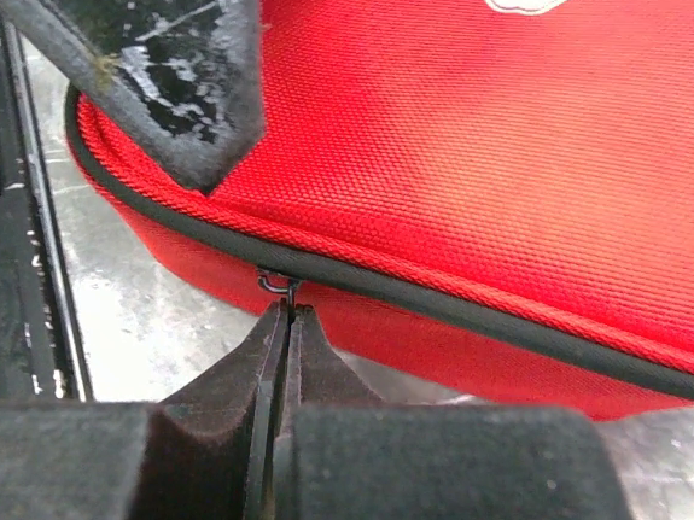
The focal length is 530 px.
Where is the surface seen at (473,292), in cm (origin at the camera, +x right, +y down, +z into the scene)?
(2.9, 0.7, 12.2)

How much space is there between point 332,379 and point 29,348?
169 mm

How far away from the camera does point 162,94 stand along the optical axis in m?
0.06

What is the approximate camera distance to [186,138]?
6.3 cm

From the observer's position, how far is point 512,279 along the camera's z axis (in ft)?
0.40

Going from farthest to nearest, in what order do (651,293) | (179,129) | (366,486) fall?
(651,293), (179,129), (366,486)

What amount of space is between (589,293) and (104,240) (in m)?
0.19

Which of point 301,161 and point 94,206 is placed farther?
point 94,206

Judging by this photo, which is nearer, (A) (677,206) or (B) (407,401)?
(A) (677,206)

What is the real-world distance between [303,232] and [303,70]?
52 millimetres

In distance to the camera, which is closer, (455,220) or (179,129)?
(179,129)

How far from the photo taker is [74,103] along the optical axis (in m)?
0.14

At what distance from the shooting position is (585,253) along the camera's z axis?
4.83 inches

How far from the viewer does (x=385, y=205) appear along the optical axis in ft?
0.41

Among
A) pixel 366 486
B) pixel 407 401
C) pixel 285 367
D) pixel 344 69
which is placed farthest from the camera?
pixel 407 401

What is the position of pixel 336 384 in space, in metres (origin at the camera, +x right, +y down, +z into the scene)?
(-0.002, 0.021, 0.088)

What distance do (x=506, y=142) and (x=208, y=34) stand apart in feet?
0.31

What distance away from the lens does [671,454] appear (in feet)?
0.68

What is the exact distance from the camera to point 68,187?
0.23m

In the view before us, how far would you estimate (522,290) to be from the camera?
0.12 metres

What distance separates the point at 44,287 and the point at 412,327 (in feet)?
0.52

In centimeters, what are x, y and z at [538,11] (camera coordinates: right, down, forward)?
(5.7, -7.4, 15.8)

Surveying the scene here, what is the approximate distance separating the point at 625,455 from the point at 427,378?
0.08 metres
